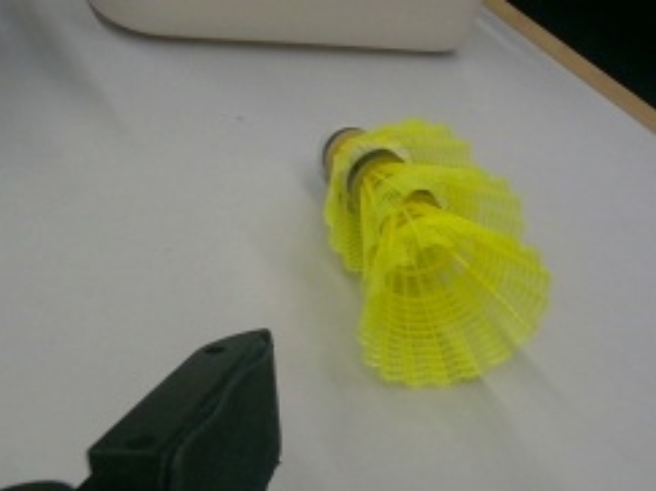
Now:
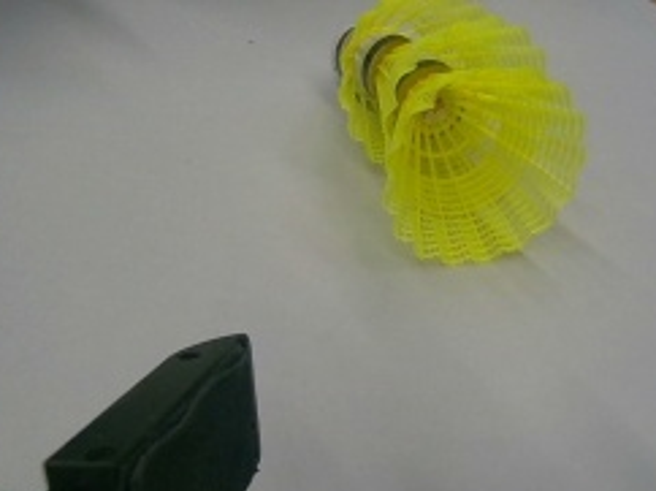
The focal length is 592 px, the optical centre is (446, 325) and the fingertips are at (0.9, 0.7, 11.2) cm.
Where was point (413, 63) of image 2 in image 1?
[401, 188]
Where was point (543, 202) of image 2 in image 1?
[504, 335]
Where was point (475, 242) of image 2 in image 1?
[438, 364]
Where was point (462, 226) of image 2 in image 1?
[427, 347]
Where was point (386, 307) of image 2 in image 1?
[348, 429]
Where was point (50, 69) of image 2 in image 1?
[24, 136]
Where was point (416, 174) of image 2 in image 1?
[390, 300]
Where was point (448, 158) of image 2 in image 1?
[421, 278]
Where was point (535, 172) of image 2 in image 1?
[500, 306]
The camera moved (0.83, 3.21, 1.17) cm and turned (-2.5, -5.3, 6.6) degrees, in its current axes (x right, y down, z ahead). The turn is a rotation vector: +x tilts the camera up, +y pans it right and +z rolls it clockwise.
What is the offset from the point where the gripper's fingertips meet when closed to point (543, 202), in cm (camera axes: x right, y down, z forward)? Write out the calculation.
Same point in image 1: (504, 335)
Lens distortion: small
Corrected for the turn = (504, 335) rotated by (2.5, 5.3, -6.6) degrees = (559, 299)
Shift in y = 299 − 202 = 97 px
Pixels from centre = 299 − 325 = -26 px
Depth = (focal length × move down − pixels from centre × move ahead) ÷ shift = (592 × 3.21 − (-26) × 1.17) ÷ 97 = (1900.32 − (-30.42)) ÷ 97 = 1930.74 ÷ 97 = 19.9 cm
Right of the camera = (x − centre x) × depth ÷ focal length = (543 − 446) × 19.9 ÷ 592 = 3.3 cm
Down from the camera = (y − centre y) × depth ÷ focal length = (202 − 325) × 19.9 ÷ 592 = -4.1 cm
From the fingertips = (right, down, depth) − fingertips = (3.3, -4.1, 19.9) − (0.9, 0.7, 11.2) = (2.4, -4.8, 8.7) cm
If I closed now, would that point be between the fingertips? no
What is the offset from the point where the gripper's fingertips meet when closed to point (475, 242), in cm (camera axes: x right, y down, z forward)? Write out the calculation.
Same point in image 1: (438, 364)
Lens distortion: small
Corrected for the turn = (438, 364) rotated by (2.5, 5.3, -6.6) degrees = (496, 336)
Shift in y = 336 − 242 = 94 px
Pixels from centre = 336 − 325 = 11 px
Depth = (focal length × move down − pixels from centre × move ahead) ÷ shift = (592 × 3.21 − 11 × 1.17) ÷ 94 = (1900.32 − 12.87) ÷ 94 = 1887.45 ÷ 94 = 20.1 cm
Right of the camera = (x − centre x) × depth ÷ focal length = (475 − 446) × 20.1 ÷ 592 = 1.0 cm
Down from the camera = (y − centre y) × depth ÷ focal length = (242 − 325) × 20.1 ÷ 592 = -2.8 cm
From the fingertips = (right, down, depth) − fingertips = (1.0, -2.8, 20.1) − (0.9, 0.7, 11.2) = (0.1, -3.5, 8.9) cm
If I closed now, would that point be between the fingertips? no
